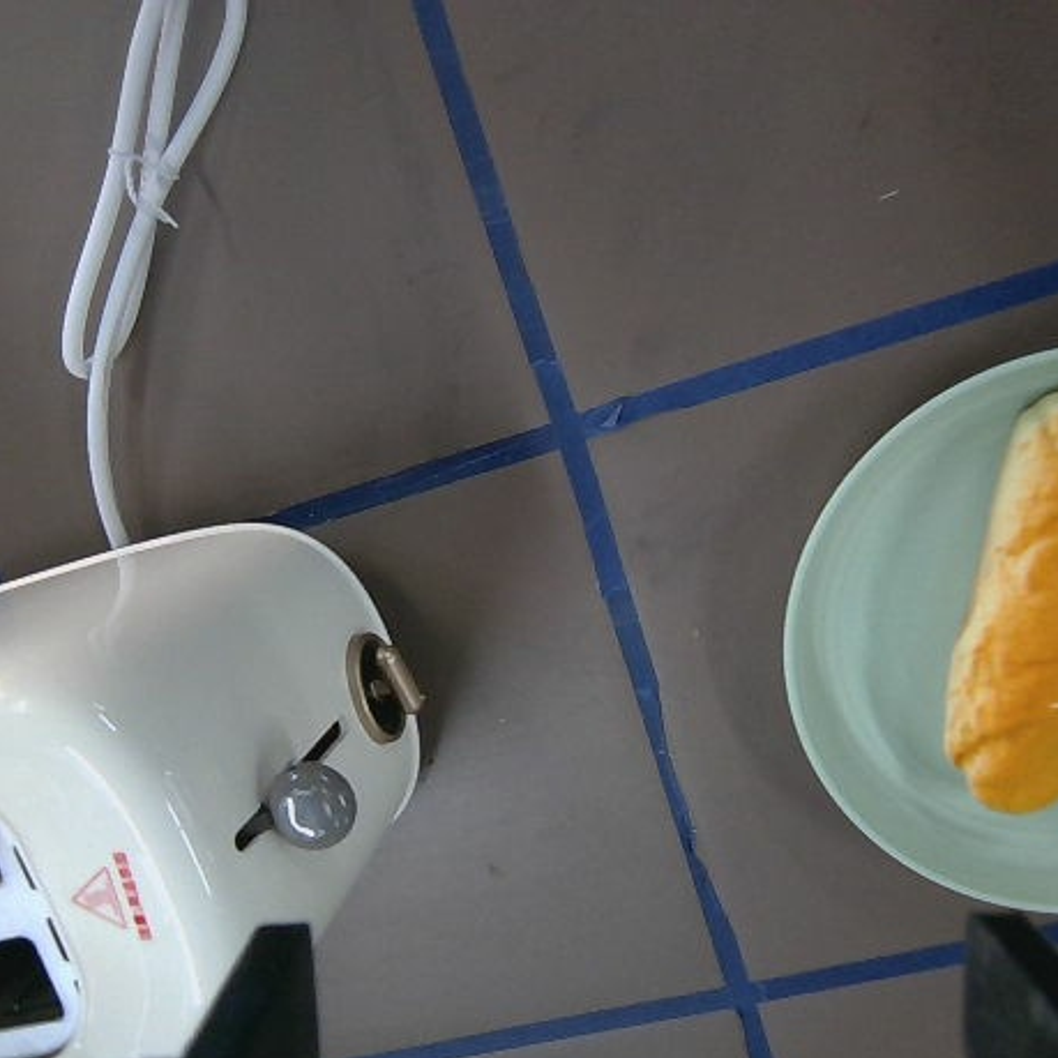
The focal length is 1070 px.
[request] Any idea how wide the round knob at column 310, row 800 is?
A) 1.1 centimeters B) 5.1 centimeters C) 2.3 centimeters D) 11.2 centimeters
[reply] C) 2.3 centimeters
[request] Tell me the distance from the camera to the round knob at column 310, row 800.
A) 28.2 centimeters B) 39.7 centimeters
[reply] A) 28.2 centimeters
